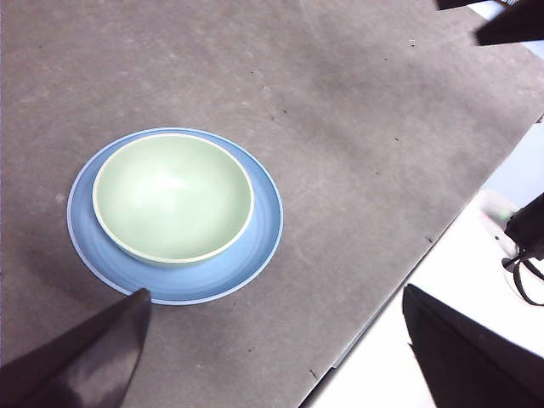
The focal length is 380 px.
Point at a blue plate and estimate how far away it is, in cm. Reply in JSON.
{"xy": [264, 223], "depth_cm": 40.4}
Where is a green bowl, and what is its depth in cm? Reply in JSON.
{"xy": [169, 195], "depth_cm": 40.1}
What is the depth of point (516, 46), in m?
0.818
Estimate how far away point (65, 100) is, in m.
0.438
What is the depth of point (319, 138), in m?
0.509
